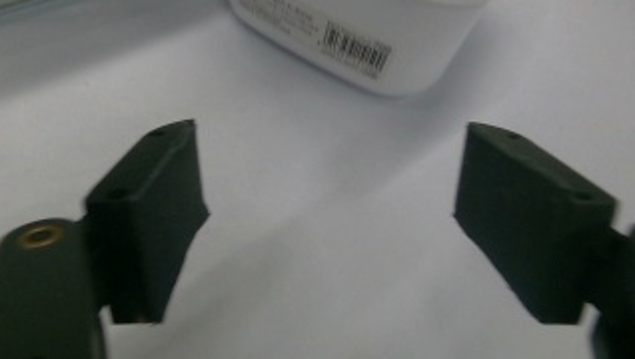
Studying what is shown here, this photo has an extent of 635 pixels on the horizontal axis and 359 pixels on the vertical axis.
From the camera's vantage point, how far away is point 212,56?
18.1cm

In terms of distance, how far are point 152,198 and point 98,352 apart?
0.099 ft

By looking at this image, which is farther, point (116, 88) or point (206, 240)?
point (116, 88)

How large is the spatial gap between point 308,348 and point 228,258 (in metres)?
0.037

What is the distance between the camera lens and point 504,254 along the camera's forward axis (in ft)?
0.301

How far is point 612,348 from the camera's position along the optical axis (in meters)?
0.066

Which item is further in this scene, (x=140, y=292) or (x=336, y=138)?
(x=336, y=138)

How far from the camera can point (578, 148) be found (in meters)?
0.194

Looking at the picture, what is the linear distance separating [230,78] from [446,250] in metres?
0.107

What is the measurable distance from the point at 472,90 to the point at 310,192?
0.097m

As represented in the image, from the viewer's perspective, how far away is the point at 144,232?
74 mm

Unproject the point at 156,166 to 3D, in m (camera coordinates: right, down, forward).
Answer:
(-0.031, -0.002, 0.081)

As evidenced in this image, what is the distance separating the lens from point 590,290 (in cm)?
7.8

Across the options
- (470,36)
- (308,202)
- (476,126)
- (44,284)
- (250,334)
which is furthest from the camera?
(470,36)

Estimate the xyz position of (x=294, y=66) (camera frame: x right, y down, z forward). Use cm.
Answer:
(-1.0, -4.9, 18.7)

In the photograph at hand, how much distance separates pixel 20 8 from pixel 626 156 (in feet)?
0.884

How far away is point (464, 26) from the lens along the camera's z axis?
157 millimetres

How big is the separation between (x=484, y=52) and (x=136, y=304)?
0.654ft

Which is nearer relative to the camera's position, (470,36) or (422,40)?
(422,40)

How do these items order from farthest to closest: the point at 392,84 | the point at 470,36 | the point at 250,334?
the point at 470,36 → the point at 392,84 → the point at 250,334

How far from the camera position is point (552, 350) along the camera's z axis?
144 mm

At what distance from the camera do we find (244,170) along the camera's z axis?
0.156 m

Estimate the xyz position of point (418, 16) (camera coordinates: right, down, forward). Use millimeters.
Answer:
(35, -57, 149)
